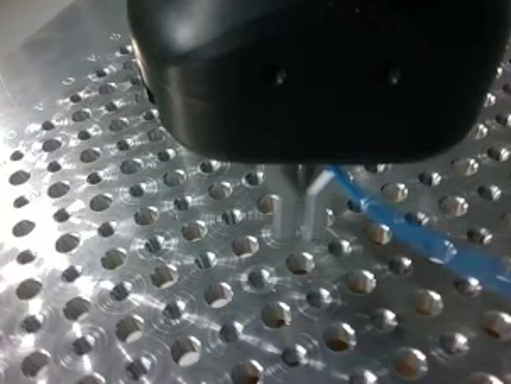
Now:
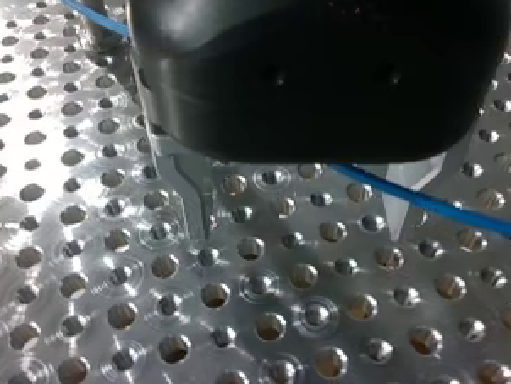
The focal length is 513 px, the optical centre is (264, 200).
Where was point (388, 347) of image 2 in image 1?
out of view
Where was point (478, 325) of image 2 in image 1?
out of view
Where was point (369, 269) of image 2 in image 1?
out of view
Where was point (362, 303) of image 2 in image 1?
out of view
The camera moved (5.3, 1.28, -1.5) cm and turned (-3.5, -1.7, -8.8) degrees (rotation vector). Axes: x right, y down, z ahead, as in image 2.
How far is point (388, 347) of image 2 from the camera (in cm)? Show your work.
Same point in image 1: out of view, so can't triangulate
Estimated depth ≈ 14.8 cm
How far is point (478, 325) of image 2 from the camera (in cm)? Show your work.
Same point in image 1: out of view, so can't triangulate
Estimated depth ≈ 15.2 cm
